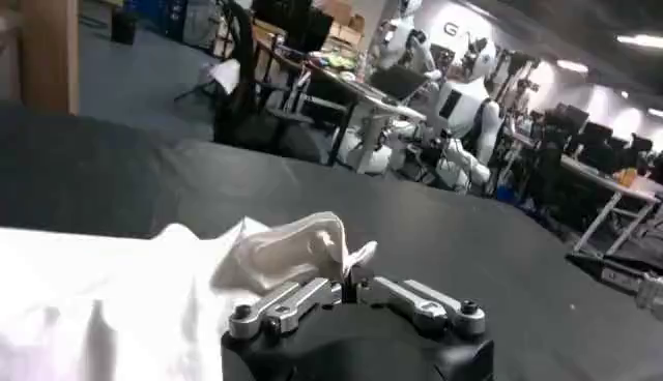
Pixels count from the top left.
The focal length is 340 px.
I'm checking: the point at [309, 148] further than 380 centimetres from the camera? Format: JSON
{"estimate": false}
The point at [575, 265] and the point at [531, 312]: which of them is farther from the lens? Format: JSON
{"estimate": "point at [575, 265]"}
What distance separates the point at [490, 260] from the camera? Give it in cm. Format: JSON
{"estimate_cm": 52.1}
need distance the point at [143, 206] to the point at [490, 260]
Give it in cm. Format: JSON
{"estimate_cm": 47.9}
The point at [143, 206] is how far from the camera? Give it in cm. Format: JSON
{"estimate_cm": 35.4}
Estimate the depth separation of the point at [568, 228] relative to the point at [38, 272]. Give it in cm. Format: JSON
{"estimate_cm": 261.1}
